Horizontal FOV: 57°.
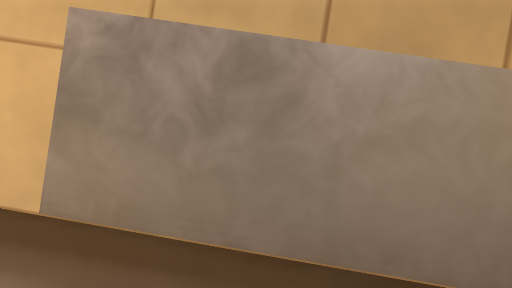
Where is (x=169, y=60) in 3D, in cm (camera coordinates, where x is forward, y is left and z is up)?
(54.7, 10.0, 9.6)

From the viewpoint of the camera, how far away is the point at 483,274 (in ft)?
1.72

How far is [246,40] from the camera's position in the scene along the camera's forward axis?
0.54 m

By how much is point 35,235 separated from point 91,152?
0.791 ft

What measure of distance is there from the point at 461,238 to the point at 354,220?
11.8cm

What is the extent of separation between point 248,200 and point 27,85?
29.4 cm

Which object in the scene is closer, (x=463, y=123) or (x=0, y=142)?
(x=463, y=123)

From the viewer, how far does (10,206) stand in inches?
22.25

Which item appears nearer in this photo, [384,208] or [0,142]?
[384,208]

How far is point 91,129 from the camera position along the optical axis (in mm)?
556

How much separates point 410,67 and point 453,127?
0.08m

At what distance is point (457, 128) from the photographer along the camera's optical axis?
523 millimetres

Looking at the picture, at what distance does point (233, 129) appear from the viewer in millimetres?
543

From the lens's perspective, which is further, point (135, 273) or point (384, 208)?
point (135, 273)

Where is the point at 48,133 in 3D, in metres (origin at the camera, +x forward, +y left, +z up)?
(0.560, 0.245, 0.012)

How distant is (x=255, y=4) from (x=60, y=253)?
1.523 ft

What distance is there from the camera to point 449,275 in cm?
52.6

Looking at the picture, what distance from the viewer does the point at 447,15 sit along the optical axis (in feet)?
1.71

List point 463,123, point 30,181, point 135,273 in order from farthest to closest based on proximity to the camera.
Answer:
point 135,273
point 30,181
point 463,123

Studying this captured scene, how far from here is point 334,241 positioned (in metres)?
0.54

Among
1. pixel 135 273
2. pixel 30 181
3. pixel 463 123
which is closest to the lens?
pixel 463 123

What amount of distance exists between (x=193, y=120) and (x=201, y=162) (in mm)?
49

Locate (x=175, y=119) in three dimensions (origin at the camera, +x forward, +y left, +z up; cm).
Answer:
(54.8, 9.3, 2.8)
